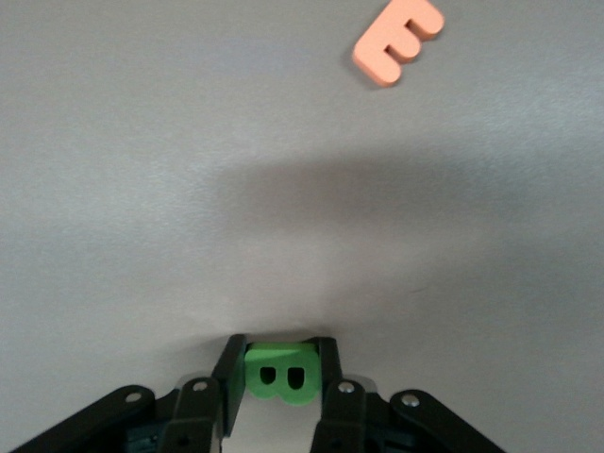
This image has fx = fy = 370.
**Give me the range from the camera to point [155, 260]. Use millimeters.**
155 millimeters

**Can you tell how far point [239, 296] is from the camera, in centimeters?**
15.6 centimeters

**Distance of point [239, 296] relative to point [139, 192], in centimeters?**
6.0 centimeters

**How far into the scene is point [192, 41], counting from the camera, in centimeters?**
14.5 centimeters

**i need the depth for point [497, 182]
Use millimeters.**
149 millimeters

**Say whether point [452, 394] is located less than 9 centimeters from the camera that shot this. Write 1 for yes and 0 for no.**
0

